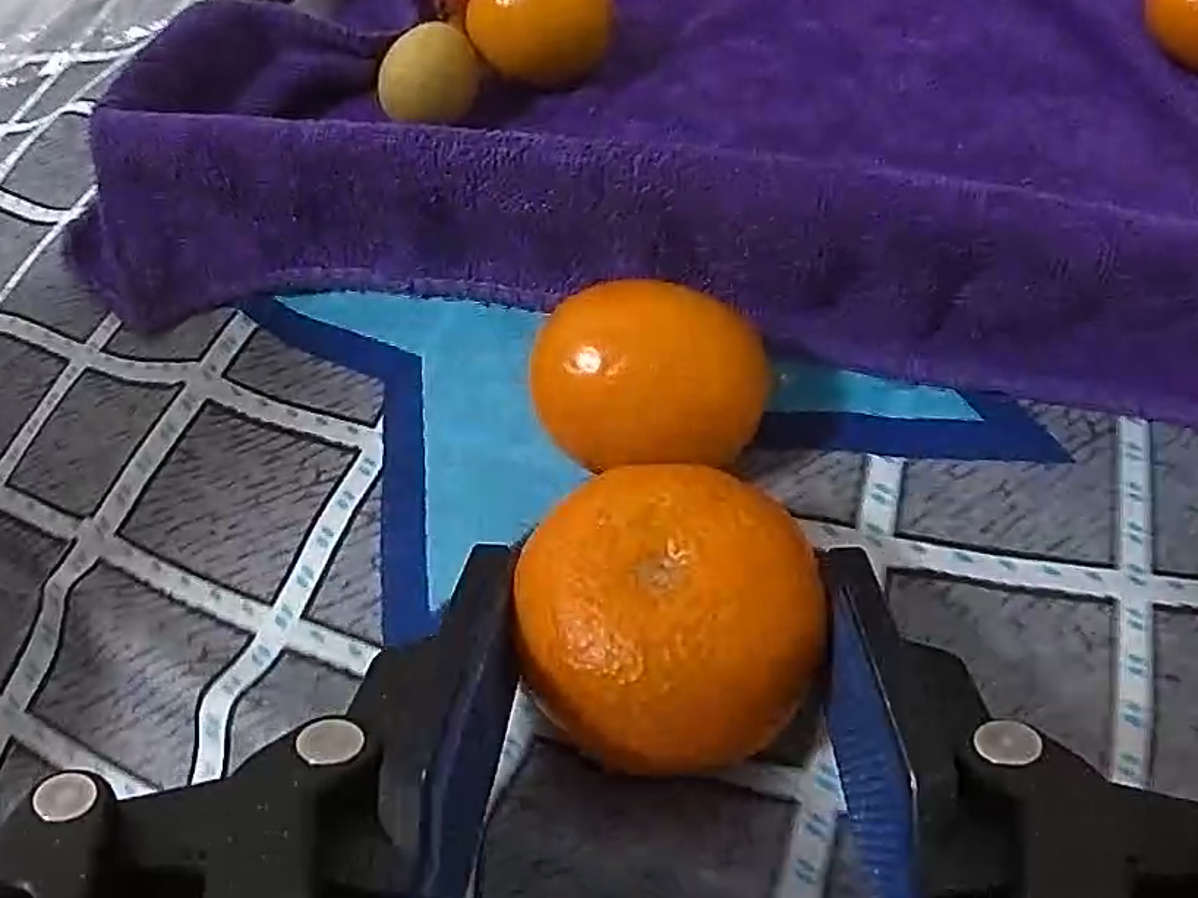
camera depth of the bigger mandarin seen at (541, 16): 19.3 centimeters
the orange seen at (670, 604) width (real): 3.7 centimeters
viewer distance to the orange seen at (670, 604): 10.0 centimeters
